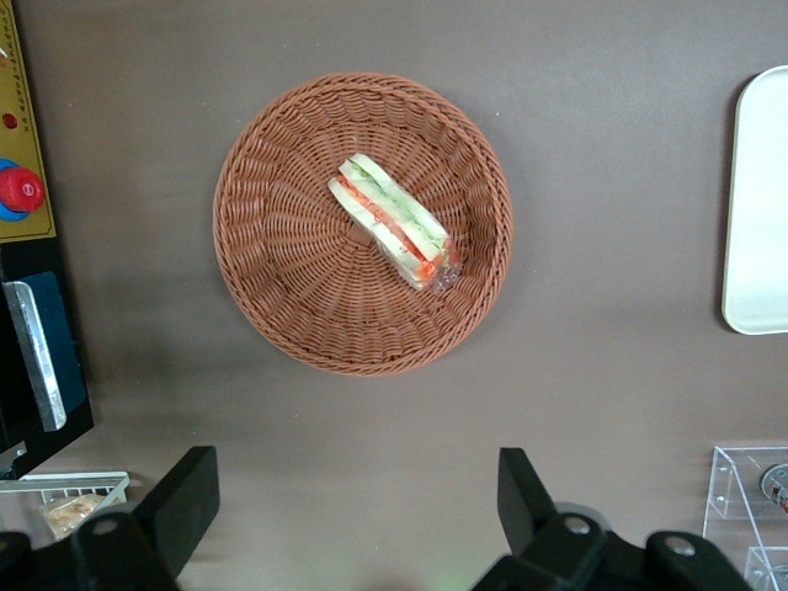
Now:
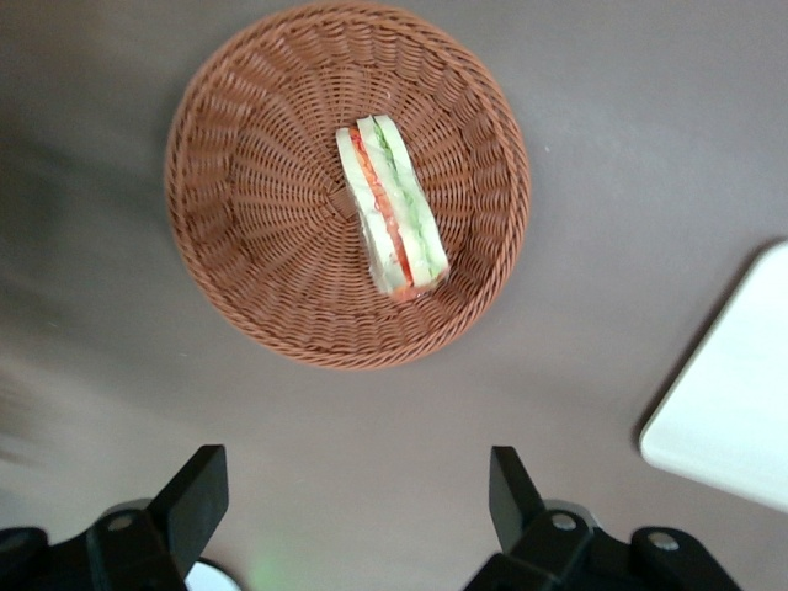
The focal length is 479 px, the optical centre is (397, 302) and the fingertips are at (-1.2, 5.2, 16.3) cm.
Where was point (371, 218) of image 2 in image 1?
[375, 229]
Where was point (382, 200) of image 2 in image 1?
[379, 213]
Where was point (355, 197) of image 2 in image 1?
[360, 222]
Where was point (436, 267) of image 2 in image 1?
[439, 240]
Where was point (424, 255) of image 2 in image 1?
[425, 236]
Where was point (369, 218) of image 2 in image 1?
[374, 230]
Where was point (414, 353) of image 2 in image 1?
[468, 326]
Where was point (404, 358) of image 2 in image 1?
[463, 334]
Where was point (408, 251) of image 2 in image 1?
[412, 239]
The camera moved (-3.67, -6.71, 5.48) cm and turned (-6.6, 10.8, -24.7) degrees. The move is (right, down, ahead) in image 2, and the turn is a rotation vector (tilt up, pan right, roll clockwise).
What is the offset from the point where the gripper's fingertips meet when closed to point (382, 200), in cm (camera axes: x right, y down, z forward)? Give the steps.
Match in image 1: (379, 213)
Lens distortion: small
With the camera's turn undone = (379, 213) rotated by (6.6, -10.8, 24.7) degrees = (341, 135)
Parallax in y = 135 − 200 = -65 px
Pixels from centre = 135 − 302 = -167 px
Depth = (focal length × move down − pixels from centre × move ahead) ÷ parallax = (479 × (-6.71) − (-167) × 5.48) ÷ (-65) = (-3214.09 − (-915.16)) ÷ (-65) = -2298.93 ÷ (-65) = 35.4 cm
Right of the camera = (x − centre x) × depth ÷ focal length = (382 − 397) × 35.4 ÷ 479 = -1.1 cm
Down from the camera = (y − centre y) × depth ÷ focal length = (200 − 302) × 35.4 ÷ 479 = -7.5 cm
From the fingertips = (right, down, depth) − fingertips = (-1.1, -7.5, 35.4) − (-1.2, 5.2, 16.3) = (0.1, -12.7, 19.1) cm
Between the fingers? no
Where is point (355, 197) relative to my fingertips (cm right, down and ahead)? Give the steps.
Match in image 1: (360, 222)
Lens distortion: small
With the camera's turn undone = (360, 222) rotated by (6.6, -10.8, 24.7) degrees = (319, 134)
Parallax in y = 134 − 197 = -63 px
Pixels from centre = 134 − 302 = -168 px
Depth = (focal length × move down − pixels from centre × move ahead) ÷ parallax = (479 × (-6.71) − (-168) × 5.48) ÷ (-63) = (-3214.09 − (-920.64)) ÷ (-63) = -2293.45 ÷ (-63) = 36.4 cm
Right of the camera = (x − centre x) × depth ÷ focal length = (355 − 397) × 36.4 ÷ 479 = -3.2 cm
Down from the camera = (y − centre y) × depth ÷ focal length = (197 − 302) × 36.4 ÷ 479 = -8.0 cm
From the fingertips = (right, down, depth) − fingertips = (-3.2, -8.0, 36.4) − (-1.2, 5.2, 16.3) = (-2.0, -13.2, 20.1) cm
Between the fingers? no
